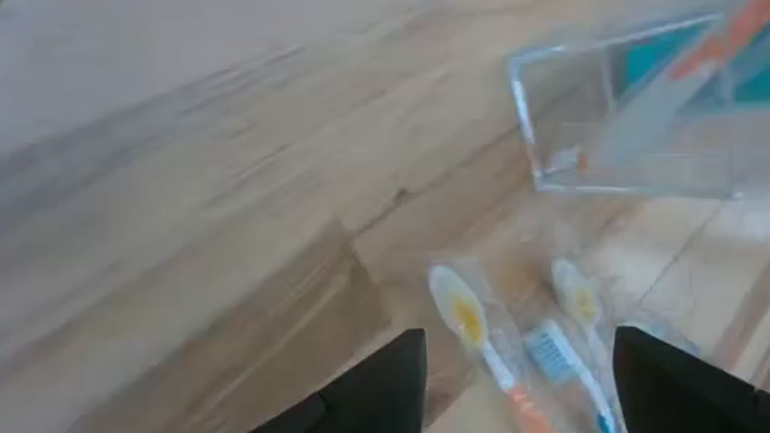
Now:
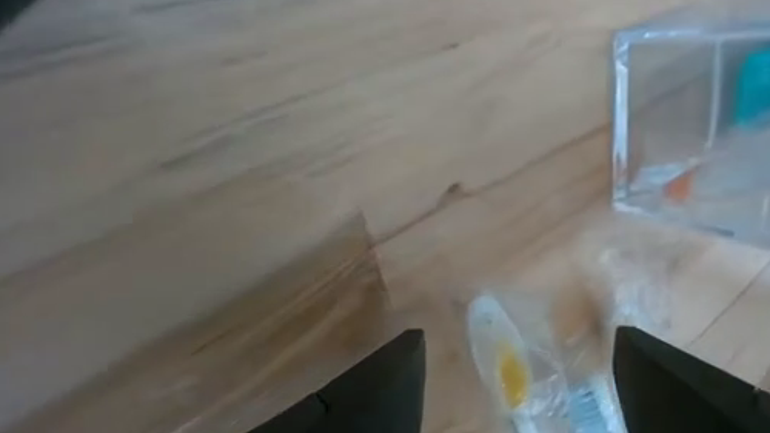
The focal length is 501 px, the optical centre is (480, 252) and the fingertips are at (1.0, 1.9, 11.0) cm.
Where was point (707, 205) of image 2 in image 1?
[619, 171]
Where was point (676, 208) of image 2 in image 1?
[592, 179]
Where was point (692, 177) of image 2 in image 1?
[588, 155]
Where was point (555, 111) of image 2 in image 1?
[470, 124]
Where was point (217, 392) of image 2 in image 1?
[249, 359]
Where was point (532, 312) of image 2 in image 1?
[484, 275]
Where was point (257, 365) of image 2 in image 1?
[277, 337]
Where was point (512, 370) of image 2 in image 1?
[467, 315]
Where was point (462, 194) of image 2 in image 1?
[412, 194]
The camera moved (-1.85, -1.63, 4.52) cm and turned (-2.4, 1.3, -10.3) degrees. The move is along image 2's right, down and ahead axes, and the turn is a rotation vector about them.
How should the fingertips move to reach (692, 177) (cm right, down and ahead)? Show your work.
Match in image 1: (588, 155)
Lens distortion: small
Corrected for the turn = (588, 155) rotated by (2.4, -1.3, 10.3) degrees = (595, 154)
Parallax in x = 595 - 692 = -97 px
Pixels from centre = 595 - 480 = 115 px
Depth = (focal length · move right - pixels from centre · move ahead) / parallax = (501 · (-1.85) - 115 · 4.52) / (-97) = (-926.85 - 519.8) / (-97) = -1446.65 / (-97) = 14.9 cm
Right of the camera = (x - centre x) · depth / focal length = (692 - 480) · 14.9 / 501 = 6.3 cm
Down from the camera = (y - centre y) · depth / focal length = (177 - 252) · 14.9 / 501 = -2.2 cm
From the fingertips = (right, down, depth) - fingertips = (6.3, -2.2, 14.9) - (1.0, 1.9, 11.0) = (5.3, -4.1, 3.9) cm
Between the fingers? no
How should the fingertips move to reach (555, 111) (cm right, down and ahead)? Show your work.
Match in image 1: (470, 124)
Lens distortion: small
Corrected for the turn = (470, 124) rotated by (2.4, -1.3, 10.3) degrees = (484, 101)
Parallax in x = 484 - 555 = -71 px
Pixels from centre = 484 - 480 = 4 px
Depth = (focal length · move right - pixels from centre · move ahead) / parallax = (501 · (-1.85) - 4 · 4.52) / (-71) = (-926.85 - 18.08) / (-71) = -944.93 / (-71) = 13.3 cm
Right of the camera = (x - centre x) · depth / focal length = (555 - 480) · 13.3 / 501 = 2.0 cm
Down from the camera = (y - centre y) · depth / focal length = (111 - 252) · 13.3 / 501 = -3.7 cm
From the fingertips = (right, down, depth) - fingertips = (2.0, -3.7, 13.3) - (1.0, 1.9, 11.0) = (1.0, -5.6, 2.3) cm
Between the fingers? no
